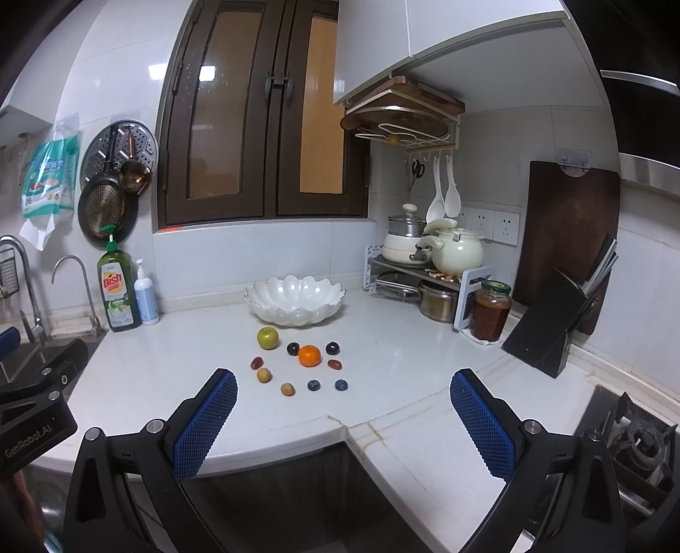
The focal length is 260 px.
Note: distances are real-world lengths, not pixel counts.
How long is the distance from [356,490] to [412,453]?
0.164 m

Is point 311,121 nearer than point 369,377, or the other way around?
point 369,377

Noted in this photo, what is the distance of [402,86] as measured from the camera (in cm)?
47.5

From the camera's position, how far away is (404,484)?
0.256 m

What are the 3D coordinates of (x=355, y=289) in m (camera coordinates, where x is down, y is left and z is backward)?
(-0.012, -0.043, -0.976)

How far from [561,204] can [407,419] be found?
60.4 cm

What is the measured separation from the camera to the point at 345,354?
1.823 feet

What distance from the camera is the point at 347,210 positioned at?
3.157 ft

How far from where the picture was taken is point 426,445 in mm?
317

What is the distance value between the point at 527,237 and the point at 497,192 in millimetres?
169

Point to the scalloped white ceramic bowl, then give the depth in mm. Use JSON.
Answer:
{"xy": [294, 299], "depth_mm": 820}

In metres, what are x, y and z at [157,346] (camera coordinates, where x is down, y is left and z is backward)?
(0.131, 0.450, -0.506)

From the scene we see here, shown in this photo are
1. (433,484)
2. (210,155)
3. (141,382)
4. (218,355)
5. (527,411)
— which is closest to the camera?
(433,484)

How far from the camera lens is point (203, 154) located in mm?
676

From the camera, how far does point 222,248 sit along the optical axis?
73.7 centimetres

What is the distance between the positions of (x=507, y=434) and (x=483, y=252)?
714 mm

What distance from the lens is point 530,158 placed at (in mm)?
511

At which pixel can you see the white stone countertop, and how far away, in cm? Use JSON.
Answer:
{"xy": [404, 353], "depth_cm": 56.5}

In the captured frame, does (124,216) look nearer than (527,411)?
No
